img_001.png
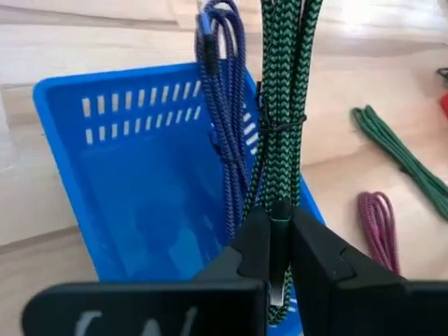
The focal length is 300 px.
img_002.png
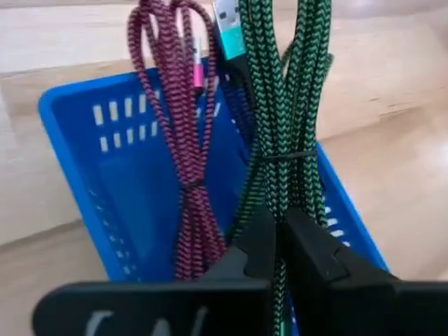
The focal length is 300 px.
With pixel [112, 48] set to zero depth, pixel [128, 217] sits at -28 millimeters.
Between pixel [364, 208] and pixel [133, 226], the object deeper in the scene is pixel [364, 208].
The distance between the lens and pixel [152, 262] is 172 millimeters.
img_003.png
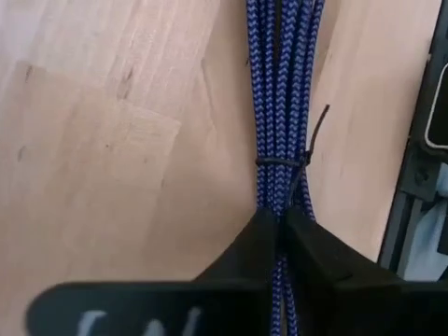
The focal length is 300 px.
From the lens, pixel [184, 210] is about 84 millimeters away.
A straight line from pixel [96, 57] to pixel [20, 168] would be 30 millimeters long.
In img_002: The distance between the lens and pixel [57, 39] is 193 millimeters.
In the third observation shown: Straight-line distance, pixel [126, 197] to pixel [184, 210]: 16 millimeters.
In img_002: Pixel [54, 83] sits 185 millimeters from the camera.
